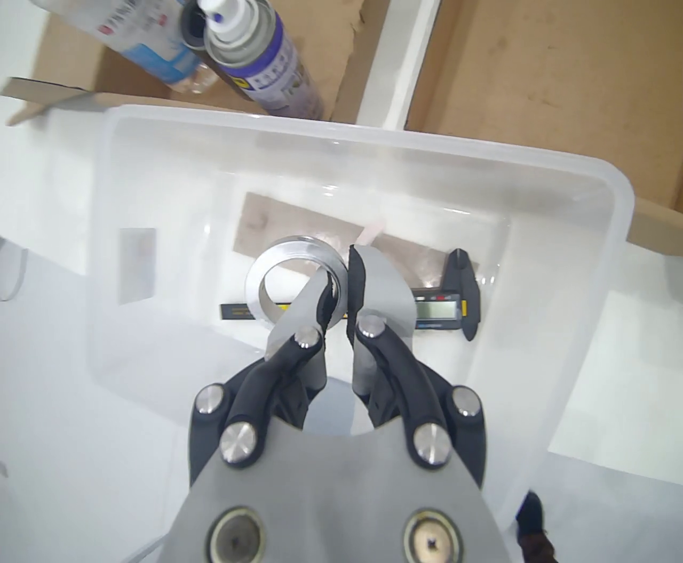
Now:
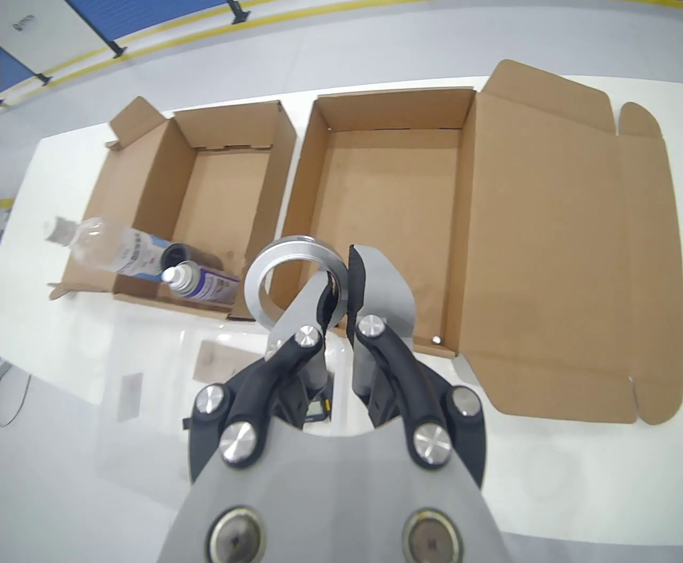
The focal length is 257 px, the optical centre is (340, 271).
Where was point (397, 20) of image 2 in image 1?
out of view
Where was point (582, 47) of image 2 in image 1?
out of view
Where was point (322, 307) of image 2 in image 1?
on the gripper
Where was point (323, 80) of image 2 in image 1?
out of view
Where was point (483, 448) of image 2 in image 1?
on the gripper
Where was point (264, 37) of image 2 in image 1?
out of view
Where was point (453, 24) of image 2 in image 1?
out of view
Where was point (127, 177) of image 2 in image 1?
out of view
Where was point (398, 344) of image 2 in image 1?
on the gripper
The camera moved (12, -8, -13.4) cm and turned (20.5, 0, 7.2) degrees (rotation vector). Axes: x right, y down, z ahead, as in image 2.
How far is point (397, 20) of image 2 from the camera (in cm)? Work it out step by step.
In image 1: out of view, so can't triangulate
Estimated depth ≈ 146.2 cm
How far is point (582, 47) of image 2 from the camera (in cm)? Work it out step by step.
In image 1: out of view, so can't triangulate
Estimated depth ≈ 114.9 cm
